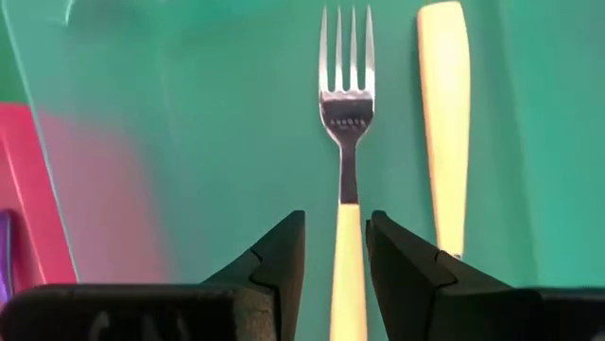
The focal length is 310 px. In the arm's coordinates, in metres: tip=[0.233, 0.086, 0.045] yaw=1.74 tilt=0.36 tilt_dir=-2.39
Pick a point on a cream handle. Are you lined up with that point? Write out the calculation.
Cream handle: at (349, 256)
Spot straight below the gripper: (342, 209)
Offset right in the picture ~ 0.004 m
Offset up in the picture ~ -0.020 m
Picture right, in the arm's axes = (cos(yaw), sin(yaw)) = (cos(1.74), sin(1.74)) = (-0.168, 0.986)
Picture up, in the arm's axes = (-sin(yaw), cos(yaw)) = (-0.986, -0.168)
Move = offset right * picture right + offset up * picture up = 0.004 * (-0.168, 0.986) + (-0.020) * (-0.986, -0.168) = (0.019, 0.007) m
Target = tip + move = (0.233, 0.086) + (0.019, 0.007) = (0.252, 0.093) m
Length of the move = sqrt(0.019**2 + 0.007**2) = 0.02025 m
Lined up (within 0.02 m)? 0.02025 >= 0.02, so no
